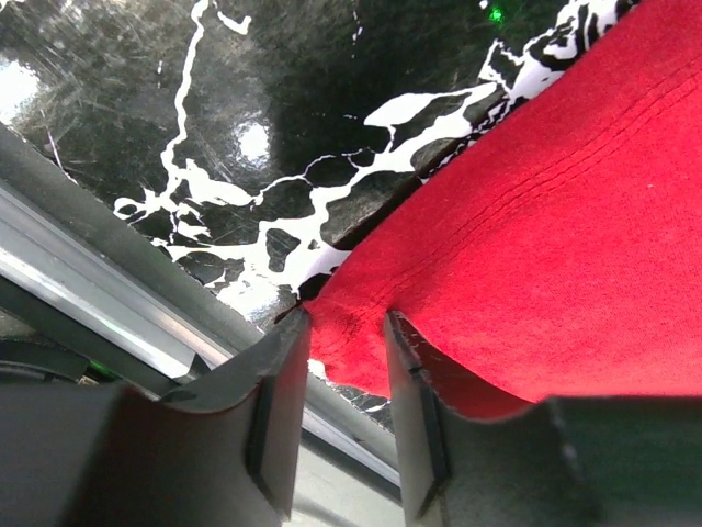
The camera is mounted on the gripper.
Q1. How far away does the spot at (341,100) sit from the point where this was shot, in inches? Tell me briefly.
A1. 3.9 inches from the camera.

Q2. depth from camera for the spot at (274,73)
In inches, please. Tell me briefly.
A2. Estimated at 3.8 inches.

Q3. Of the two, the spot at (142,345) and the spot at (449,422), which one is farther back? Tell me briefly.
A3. It's the spot at (142,345).

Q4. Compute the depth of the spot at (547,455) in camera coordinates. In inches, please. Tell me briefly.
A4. About 1.6 inches.

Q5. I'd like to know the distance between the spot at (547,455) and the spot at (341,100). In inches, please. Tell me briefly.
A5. Just about 3.3 inches.

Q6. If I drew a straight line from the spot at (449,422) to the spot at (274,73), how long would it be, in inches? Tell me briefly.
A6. That's roughly 3.2 inches.

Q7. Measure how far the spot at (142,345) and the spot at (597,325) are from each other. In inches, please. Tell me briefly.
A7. 6.7 inches or so.

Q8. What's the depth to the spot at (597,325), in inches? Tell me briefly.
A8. It's about 5.9 inches away.

